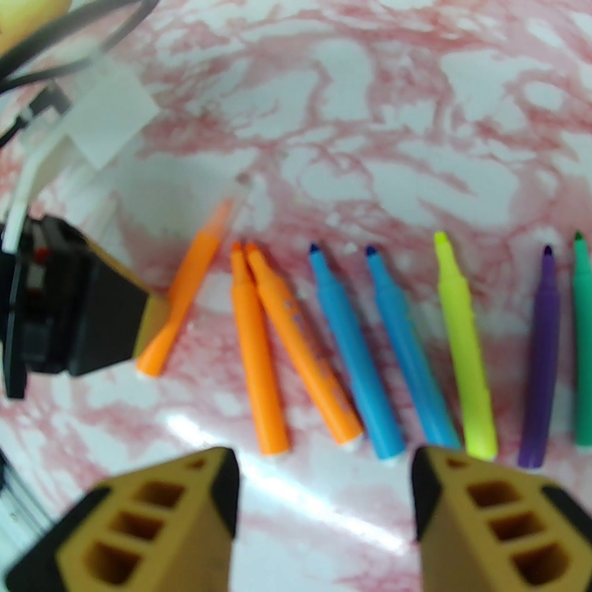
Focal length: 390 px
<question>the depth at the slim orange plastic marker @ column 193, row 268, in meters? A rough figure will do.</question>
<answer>0.22 m</answer>
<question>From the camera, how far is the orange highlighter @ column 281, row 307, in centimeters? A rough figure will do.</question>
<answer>20 cm</answer>
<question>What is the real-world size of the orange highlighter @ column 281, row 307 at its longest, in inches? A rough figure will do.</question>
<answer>5 in</answer>
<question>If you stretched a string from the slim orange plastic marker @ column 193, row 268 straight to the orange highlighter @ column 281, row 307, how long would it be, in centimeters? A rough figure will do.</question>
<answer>6 cm</answer>
